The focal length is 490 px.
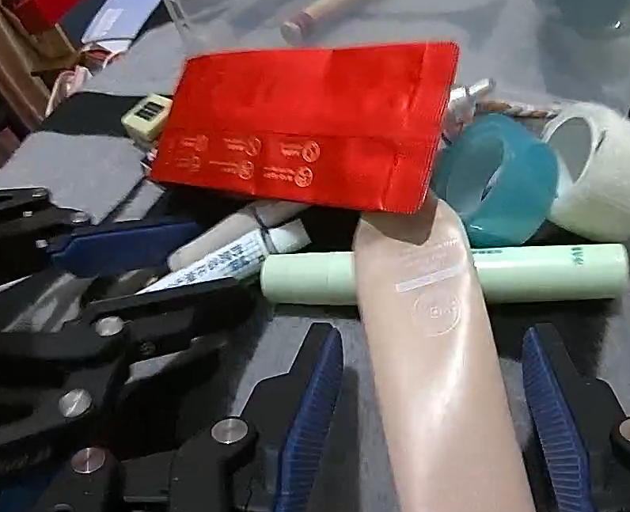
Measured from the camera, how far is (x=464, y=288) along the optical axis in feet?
0.381

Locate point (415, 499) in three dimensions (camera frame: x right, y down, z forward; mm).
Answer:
(19, 52, 93)

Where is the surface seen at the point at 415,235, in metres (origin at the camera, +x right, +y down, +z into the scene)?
(0.027, -0.005, 0.129)

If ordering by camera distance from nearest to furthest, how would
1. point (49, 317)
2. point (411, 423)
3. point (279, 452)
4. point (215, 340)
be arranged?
point (279, 452), point (411, 423), point (215, 340), point (49, 317)

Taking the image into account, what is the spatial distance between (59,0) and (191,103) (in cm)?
107.1

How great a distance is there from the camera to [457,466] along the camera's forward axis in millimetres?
94

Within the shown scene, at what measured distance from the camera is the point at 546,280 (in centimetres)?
11.9

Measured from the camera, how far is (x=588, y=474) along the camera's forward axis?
6.4 centimetres

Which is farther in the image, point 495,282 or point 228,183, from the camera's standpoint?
point 228,183

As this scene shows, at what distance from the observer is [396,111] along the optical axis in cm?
12.8

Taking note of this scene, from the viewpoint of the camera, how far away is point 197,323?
0.148m

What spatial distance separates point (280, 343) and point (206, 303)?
0.026 meters

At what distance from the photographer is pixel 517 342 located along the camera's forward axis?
0.409ft

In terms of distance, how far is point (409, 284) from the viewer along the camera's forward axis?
0.121m

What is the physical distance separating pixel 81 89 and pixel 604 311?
0.366 meters

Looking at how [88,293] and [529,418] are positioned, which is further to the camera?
[88,293]

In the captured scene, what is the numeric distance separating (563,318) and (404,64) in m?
0.085

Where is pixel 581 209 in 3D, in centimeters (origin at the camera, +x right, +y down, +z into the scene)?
(7.1, -1.2, 11.6)

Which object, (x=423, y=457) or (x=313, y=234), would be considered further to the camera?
(x=313, y=234)

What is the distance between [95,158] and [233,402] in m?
0.188

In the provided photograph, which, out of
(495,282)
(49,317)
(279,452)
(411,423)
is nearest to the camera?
(279,452)

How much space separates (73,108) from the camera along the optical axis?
1.036 feet

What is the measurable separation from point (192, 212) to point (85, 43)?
0.900 m
